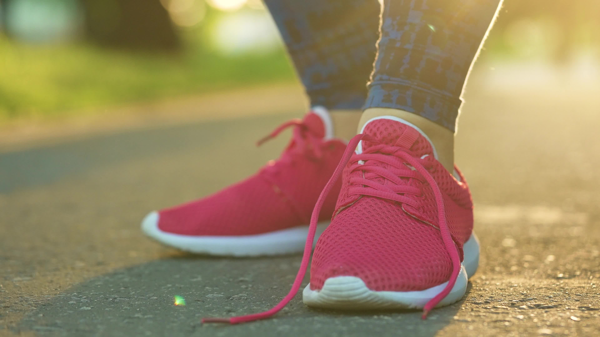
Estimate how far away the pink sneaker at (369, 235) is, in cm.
127.8
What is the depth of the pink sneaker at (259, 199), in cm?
145.4
